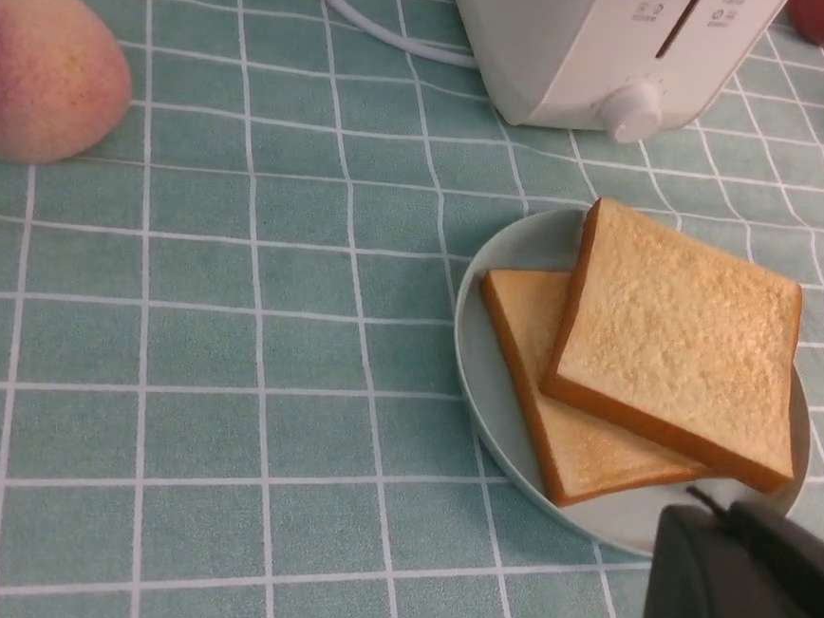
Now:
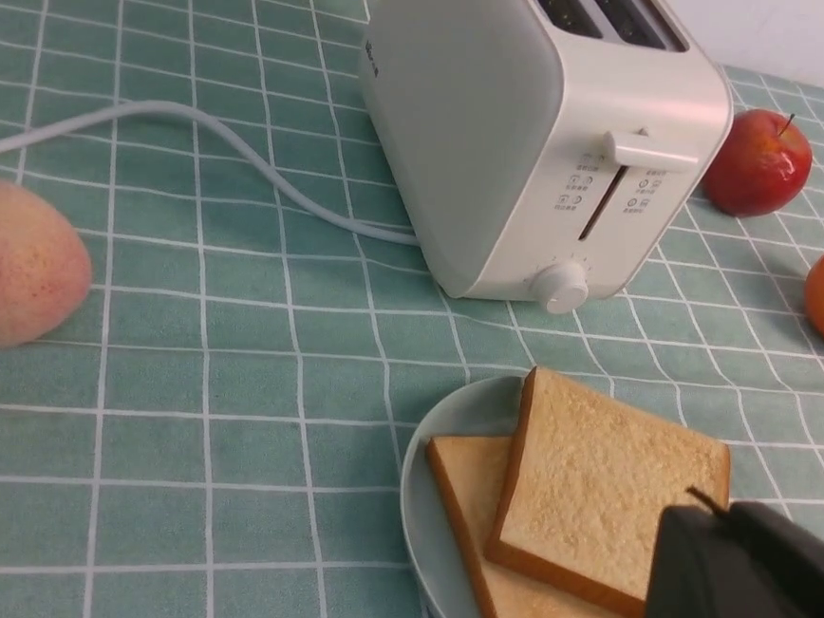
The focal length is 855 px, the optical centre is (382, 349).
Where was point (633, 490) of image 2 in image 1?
[698, 328]
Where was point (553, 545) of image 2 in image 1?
[613, 379]
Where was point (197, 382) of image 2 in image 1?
[244, 206]
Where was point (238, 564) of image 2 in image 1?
[290, 389]
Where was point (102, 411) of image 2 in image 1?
[147, 233]
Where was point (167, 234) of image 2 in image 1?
[208, 49]
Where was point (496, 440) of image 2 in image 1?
[555, 275]
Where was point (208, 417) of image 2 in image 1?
[256, 243]
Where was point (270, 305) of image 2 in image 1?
[318, 128]
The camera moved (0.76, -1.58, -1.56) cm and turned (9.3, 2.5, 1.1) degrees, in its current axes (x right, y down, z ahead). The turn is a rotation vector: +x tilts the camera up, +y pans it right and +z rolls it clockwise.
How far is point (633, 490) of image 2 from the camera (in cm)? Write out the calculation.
Match in image 1: (698, 328)
Lens distortion: small
Corrected for the turn = (698, 328) rotated by (-9.3, -2.5, -1.1) degrees = (660, 461)
Disparity in y = 461 - 490 = -29 px
Pixels from centre = 461 - 349 = 112 px
Depth = (focal length * move down - pixels from centre * move ahead) / disparity = (855 * (-1.58) - 112 * (-1.56)) / (-29) = (-1350.9 - (-174.72)) / (-29) = -1176.18 / (-29) = 40.6 cm
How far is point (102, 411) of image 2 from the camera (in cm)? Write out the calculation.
Match in image 1: (147, 233)
Lens distortion: small
Corrected for the turn = (147, 233) rotated by (-9.3, -2.5, -1.1) degrees = (108, 377)
Disparity in y = 377 - 411 = -34 px
Pixels from centre = 377 - 349 = 28 px
Depth = (focal length * move down - pixels from centre * move ahead) / disparity = (855 * (-1.58) - 28 * (-1.56)) / (-34) = (-1350.9 - (-43.68)) / (-34) = -1307.22 / (-34) = 38.4 cm
